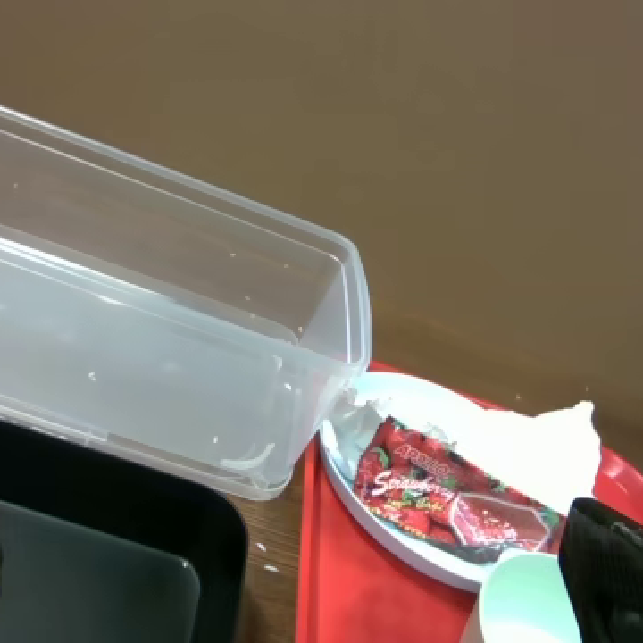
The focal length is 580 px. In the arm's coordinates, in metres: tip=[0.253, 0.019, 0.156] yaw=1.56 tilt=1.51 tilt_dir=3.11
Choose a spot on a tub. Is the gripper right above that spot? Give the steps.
Tub: pixel (54, 268)
Spot straight below the gripper: below the image
Error right in the image ≈ -0.086 m
Error up in the image ≈ 0.170 m
Image right, in the arm's axes = (cos(yaw), sin(yaw)) = (cos(1.56), sin(1.56)) = (0.011, 1.000)
Image up, in the arm's axes = (-sin(yaw), cos(yaw)) = (-1.000, 0.011)
Move = error right × image right + error up × image up = -0.086 × (0.011, 1.000) + 0.170 × (-1.000, 0.011) = (-0.171, -0.084) m
New position = tip + move = (0.253, 0.019) + (-0.171, -0.084) = (0.082, -0.065) m
Length of the move = √((-0.171)² + (-0.084)²) = 0.191 m
Lined up (within 0.02 m)? 0.191 ≥ 0.02, so no
